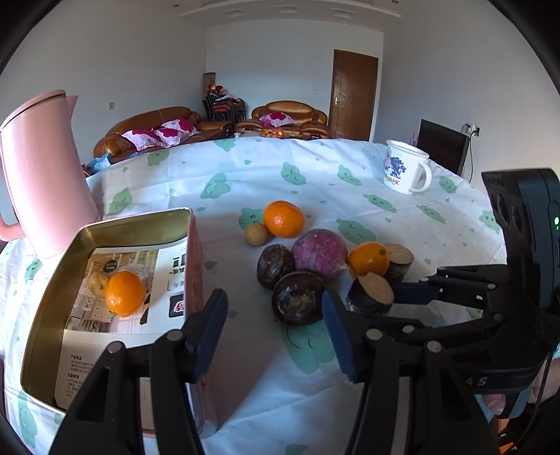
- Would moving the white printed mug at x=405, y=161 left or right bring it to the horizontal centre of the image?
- Left
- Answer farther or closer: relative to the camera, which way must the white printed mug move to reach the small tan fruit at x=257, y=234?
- Closer
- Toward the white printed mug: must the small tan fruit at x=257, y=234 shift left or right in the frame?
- Right
